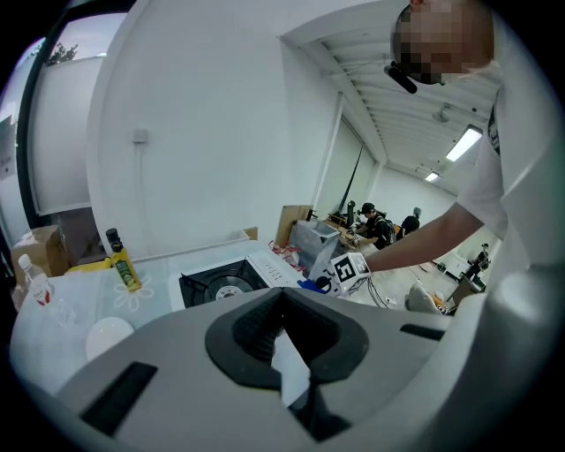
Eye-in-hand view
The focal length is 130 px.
(1) For this photo, is the stove seen at x=230, y=283 or the spot at pixel x=270, y=159 closer to the camera?
Options: the spot at pixel x=270, y=159 | the stove seen at x=230, y=283
Solution: the stove seen at x=230, y=283
(2) Roughly how far is the stove seen at x=230, y=283 from the spot at pixel x=280, y=122 in the actual scene?
Options: 1335 mm | 609 mm
Solution: 1335 mm
(3) i need the depth for the spot at pixel x=363, y=145
Options: 2777 mm | 1424 mm | 5417 mm | 730 mm
Solution: 2777 mm
